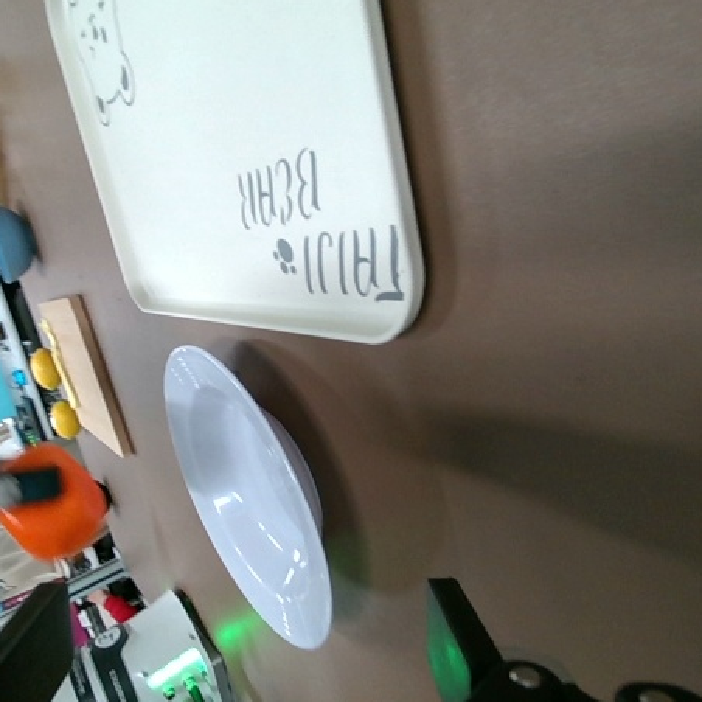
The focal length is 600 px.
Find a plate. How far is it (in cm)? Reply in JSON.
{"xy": [246, 474], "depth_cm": 46.1}
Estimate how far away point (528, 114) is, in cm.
17.6
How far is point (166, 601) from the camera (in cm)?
89.3
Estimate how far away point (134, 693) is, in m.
0.811
